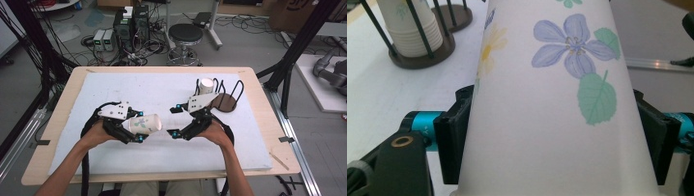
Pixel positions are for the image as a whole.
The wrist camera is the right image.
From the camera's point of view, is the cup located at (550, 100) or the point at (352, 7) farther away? The point at (352, 7), by depth.
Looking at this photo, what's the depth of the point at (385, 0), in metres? I'd estimate 0.278 metres.
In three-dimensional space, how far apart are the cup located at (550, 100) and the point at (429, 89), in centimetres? Best guess: 28.5 centimetres.
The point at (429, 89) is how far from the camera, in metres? 0.305 metres or so.
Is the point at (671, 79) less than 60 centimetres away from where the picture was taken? no
